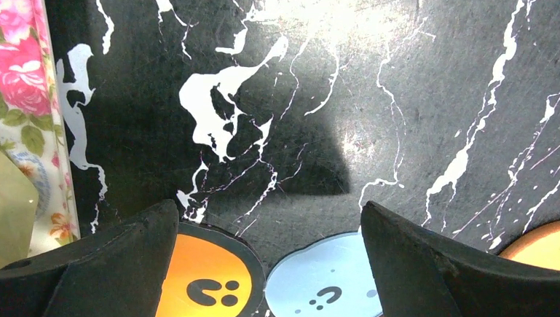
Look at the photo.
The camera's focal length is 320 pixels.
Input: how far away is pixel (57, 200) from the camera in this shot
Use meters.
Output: 0.13 meters.
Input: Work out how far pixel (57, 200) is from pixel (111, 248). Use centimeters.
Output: 7 centimeters.
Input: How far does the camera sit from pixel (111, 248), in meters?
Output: 0.09 meters.
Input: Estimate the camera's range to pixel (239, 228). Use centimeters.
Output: 16 centimeters.
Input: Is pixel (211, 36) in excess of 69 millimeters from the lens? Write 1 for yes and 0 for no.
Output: 1
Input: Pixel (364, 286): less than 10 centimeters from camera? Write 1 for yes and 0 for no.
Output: 0
